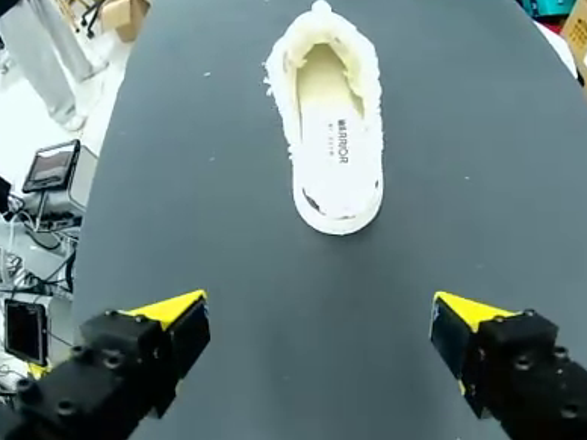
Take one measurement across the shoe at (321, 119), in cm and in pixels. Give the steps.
True span ≈ 8.0 cm
Opposite edges: (284, 128), (378, 106)
Span in pixels = √((378 - 284)² + (128 - 106)²) = 97 px
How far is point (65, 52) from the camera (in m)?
1.35
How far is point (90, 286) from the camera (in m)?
0.26
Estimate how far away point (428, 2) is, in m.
0.44
